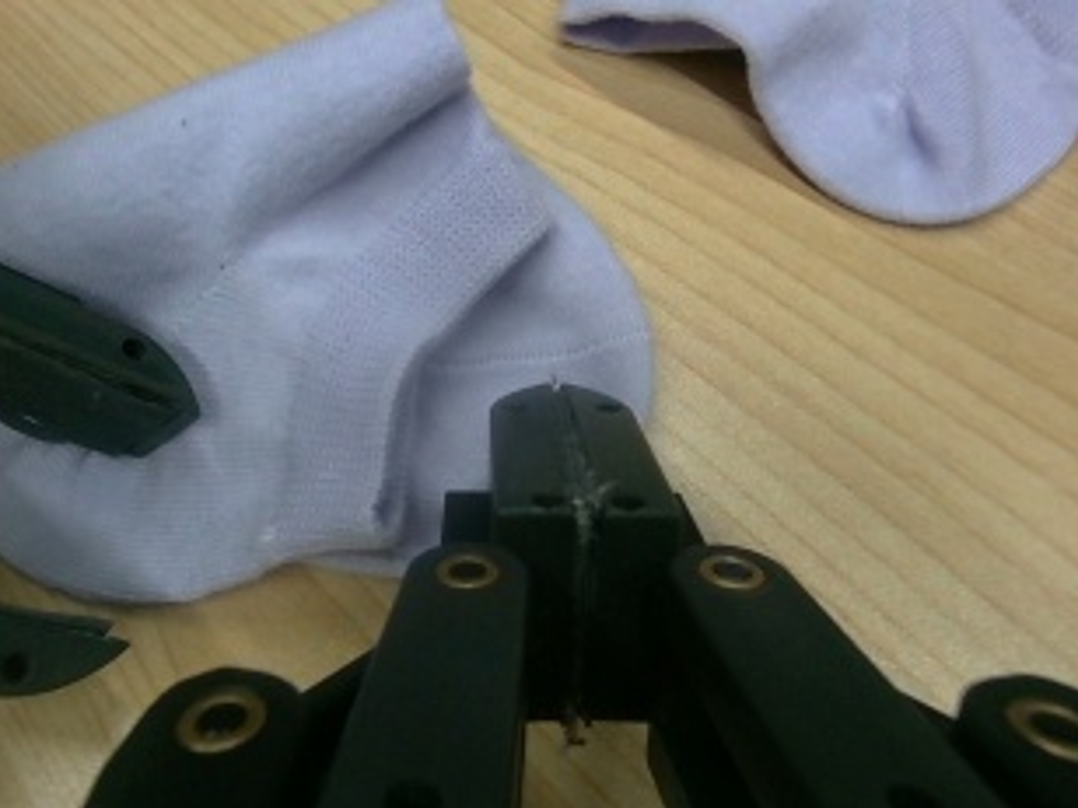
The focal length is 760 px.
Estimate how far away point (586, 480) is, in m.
0.078
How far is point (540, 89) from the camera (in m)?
0.152
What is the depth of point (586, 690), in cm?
7.7
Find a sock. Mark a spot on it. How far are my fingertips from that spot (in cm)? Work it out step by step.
Where the fingertips would meet: at (538, 463), depth: about 11.2 cm
Sock: at (302, 218), depth: about 9.7 cm
Forward = object depth - fingertip depth = 9.7 - 11.2 = -1.5 cm
Right of the fingertips: about -3.1 cm
Down from the fingertips: about -3.2 cm
Distance = sqrt(forward^2 + right^2 + down^2) = sqrt((-1.5)^2 + (-3.1)^2 + (-3.2)^2) = 4.7 cm
